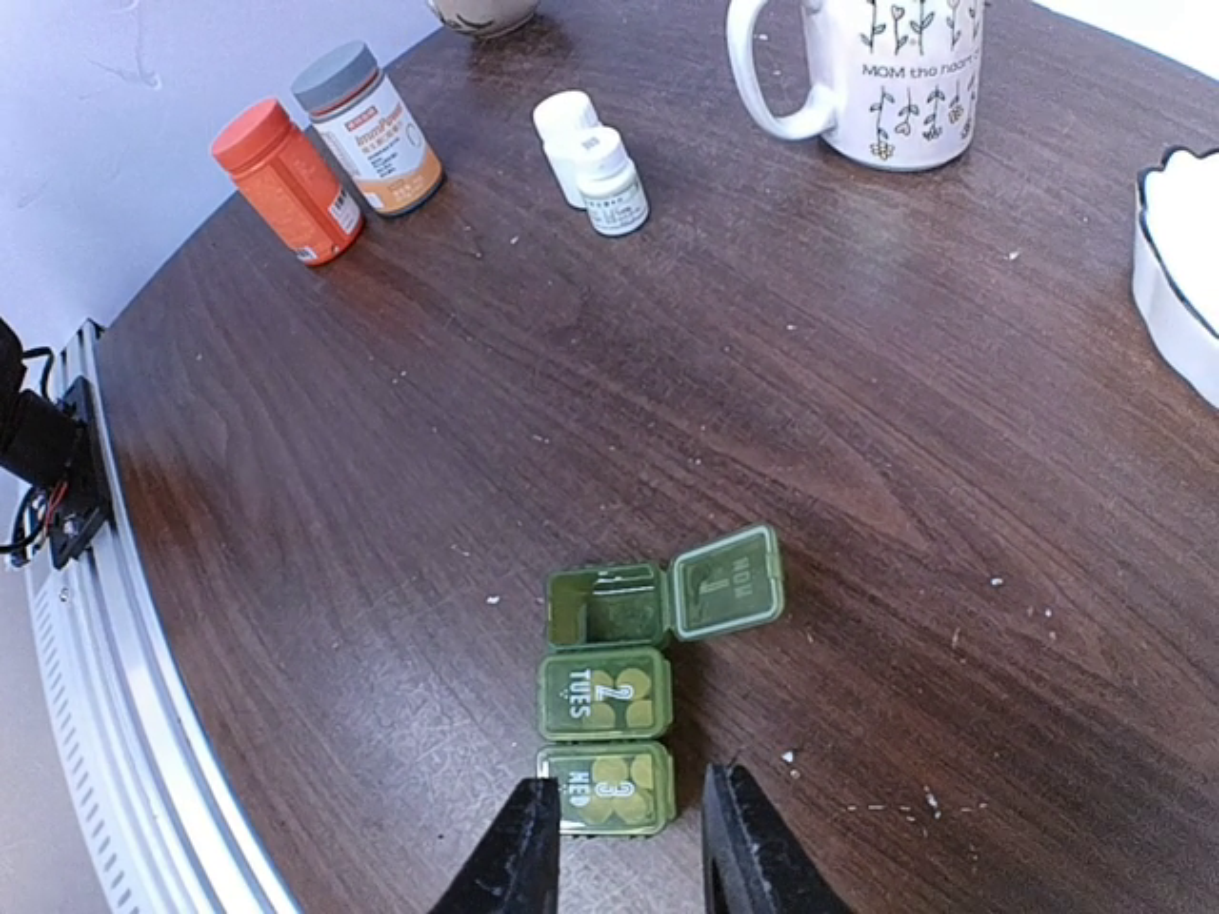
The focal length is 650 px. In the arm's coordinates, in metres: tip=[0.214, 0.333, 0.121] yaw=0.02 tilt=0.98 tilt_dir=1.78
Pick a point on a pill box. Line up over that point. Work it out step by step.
Pill box: at (616, 789)
Spot straight below the gripper: (725, 795)
Offset right in the picture ≈ -0.028 m
Offset up in the picture ≈ 0.004 m
Picture right, in the arm's axes = (cos(yaw), sin(yaw)) = (cos(0.02), sin(0.02)) = (1.000, 0.020)
Picture up, in the arm's axes = (-sin(yaw), cos(yaw)) = (-0.020, 1.000)
Move = offset right × picture right + offset up × picture up = -0.028 × (1.000, 0.020) + 0.004 × (-0.020, 1.000) = (-0.028, 0.003) m
New position = tip + move = (0.214, 0.333) + (-0.028, 0.003) = (0.186, 0.336) m
Length of the move = √((-0.028)² + 0.003²) = 0.028 m
Lined up already (within 0.02 m)? 0.028 ≥ 0.02, so no
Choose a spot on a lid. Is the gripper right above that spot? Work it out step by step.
Lid: at (339, 71)
Spot straight below the gripper: (725, 795)
Offset right in the picture ≈ -0.153 m
Offset up in the picture ≈ 0.329 m
Picture right, in the arm's axes = (cos(yaw), sin(yaw)) = (cos(0.02), sin(0.02)) = (1.000, 0.020)
Picture up, in the arm's axes = (-sin(yaw), cos(yaw)) = (-0.020, 1.000)
Move = offset right × picture right + offset up × picture up = -0.153 × (1.000, 0.020) + 0.329 × (-0.020, 1.000) = (-0.160, 0.326) m
New position = tip + move = (0.214, 0.333) + (-0.160, 0.326) = (0.054, 0.659) m
Length of the move = √((-0.160)² + 0.326²) = 0.363 m
Lined up (within 0.02 m)? 0.363 ≥ 0.02, so no
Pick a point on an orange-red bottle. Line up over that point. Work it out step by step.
Orange-red bottle: at (277, 170)
Spot straight below the gripper: (725, 795)
Offset right in the picture ≈ -0.212 m
Offset up in the picture ≈ 0.306 m
Picture right, in the arm's axes = (cos(yaw), sin(yaw)) = (cos(0.02), sin(0.02)) = (1.000, 0.020)
Picture up, in the arm's axes = (-sin(yaw), cos(yaw)) = (-0.020, 1.000)
Move = offset right × picture right + offset up × picture up = -0.212 × (1.000, 0.020) + 0.306 × (-0.020, 1.000) = (-0.218, 0.302) m
New position = tip + move = (0.214, 0.333) + (-0.218, 0.302) = (-0.004, 0.635) m
Length of the move = √((-0.218)² + 0.302²) = 0.372 m
Lined up already (within 0.02 m)? 0.372 ≥ 0.02, so no
